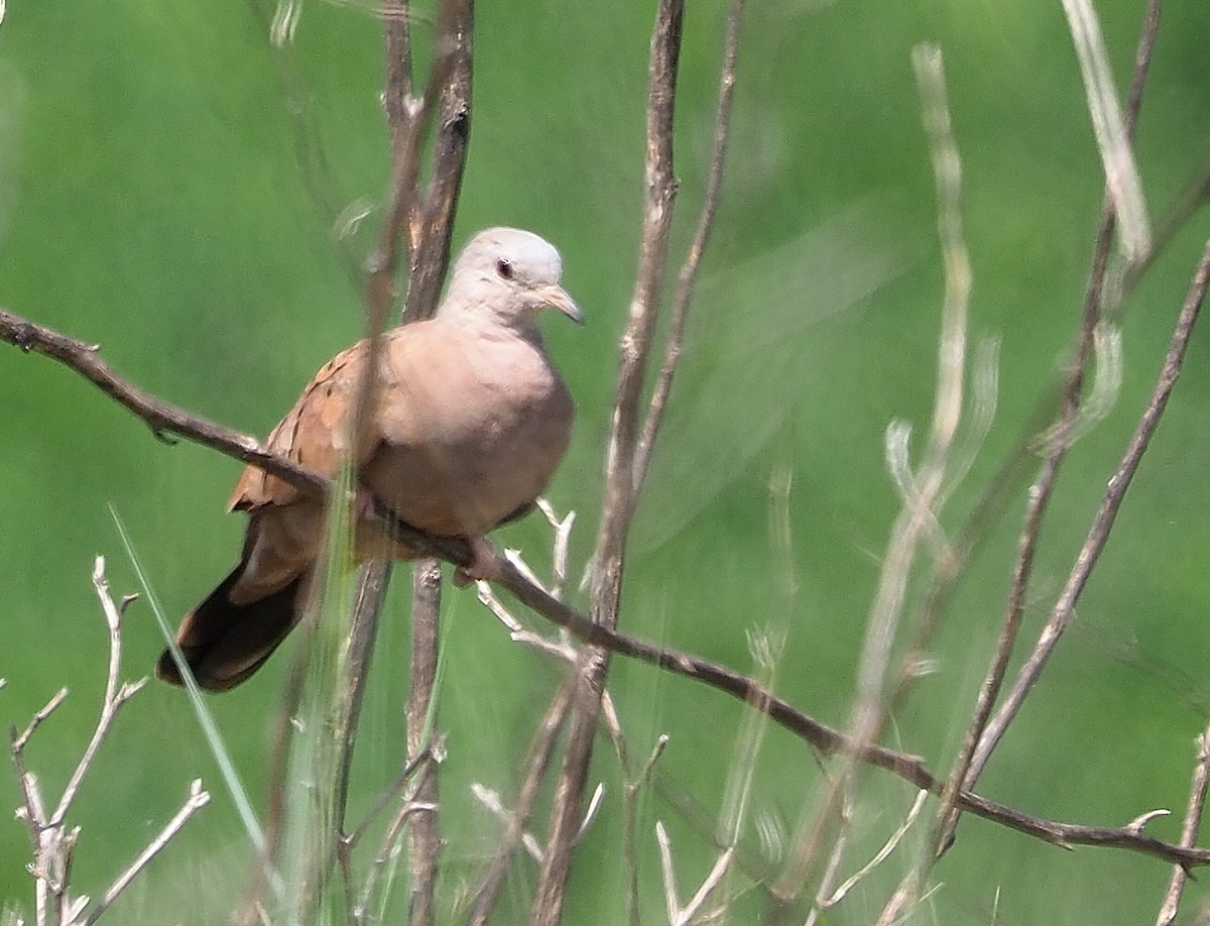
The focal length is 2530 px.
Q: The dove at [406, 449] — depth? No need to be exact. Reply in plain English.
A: The dove at [406, 449] is at a depth of 606 millimeters.
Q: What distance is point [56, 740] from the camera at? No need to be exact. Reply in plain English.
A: From where the picture was taken, point [56, 740] is about 868 millimeters away.
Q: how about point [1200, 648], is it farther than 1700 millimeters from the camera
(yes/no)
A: no
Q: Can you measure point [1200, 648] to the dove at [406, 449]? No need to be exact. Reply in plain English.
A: The distance of point [1200, 648] from the dove at [406, 449] is about 375 millimeters.
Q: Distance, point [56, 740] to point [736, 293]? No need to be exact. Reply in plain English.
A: The distance separating point [56, 740] and point [736, 293] is roughly 474 millimeters.
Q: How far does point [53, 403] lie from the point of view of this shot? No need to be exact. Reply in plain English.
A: Looking through the camera, point [53, 403] is about 904 millimeters away.
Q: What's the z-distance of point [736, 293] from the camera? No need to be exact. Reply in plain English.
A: Point [736, 293] is at a depth of 463 millimeters.
